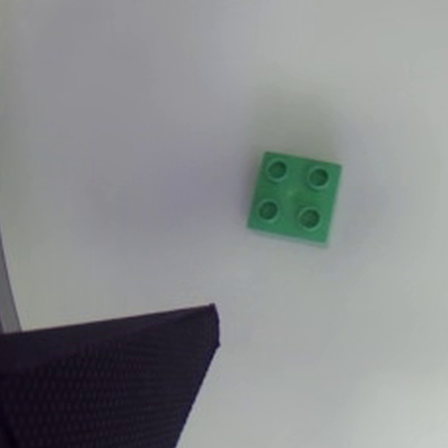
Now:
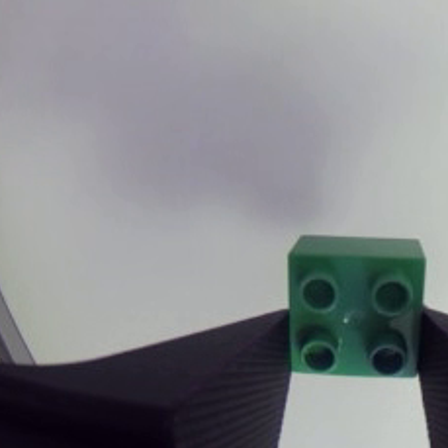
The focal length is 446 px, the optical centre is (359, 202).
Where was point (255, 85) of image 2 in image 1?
[306, 41]
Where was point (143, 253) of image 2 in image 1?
[163, 164]
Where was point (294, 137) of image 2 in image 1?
[333, 87]
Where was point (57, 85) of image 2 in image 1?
[118, 11]
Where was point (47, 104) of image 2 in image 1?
[104, 25]
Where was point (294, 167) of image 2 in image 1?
[328, 110]
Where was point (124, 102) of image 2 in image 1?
[181, 34]
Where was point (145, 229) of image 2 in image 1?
[172, 143]
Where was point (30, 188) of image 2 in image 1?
[62, 93]
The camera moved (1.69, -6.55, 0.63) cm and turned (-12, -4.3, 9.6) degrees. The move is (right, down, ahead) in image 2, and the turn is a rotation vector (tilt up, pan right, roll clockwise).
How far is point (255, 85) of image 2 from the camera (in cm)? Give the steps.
Match in image 1: (306, 41)
Lens distortion: too large to triangulate
Depth ~ 18.1 cm
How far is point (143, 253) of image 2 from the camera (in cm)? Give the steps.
Match in image 1: (163, 164)
Lens distortion: too large to triangulate
Depth ~ 18.3 cm
